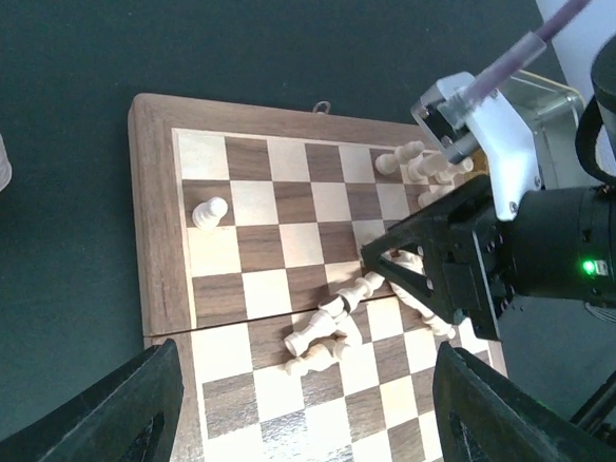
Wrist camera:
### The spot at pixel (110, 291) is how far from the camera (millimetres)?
237

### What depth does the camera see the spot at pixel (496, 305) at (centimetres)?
20.7

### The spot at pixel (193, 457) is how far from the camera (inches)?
8.6

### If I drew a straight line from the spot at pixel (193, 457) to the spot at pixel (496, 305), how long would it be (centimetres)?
17.6

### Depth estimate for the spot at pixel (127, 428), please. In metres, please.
0.070

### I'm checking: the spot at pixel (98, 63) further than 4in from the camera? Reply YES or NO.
YES

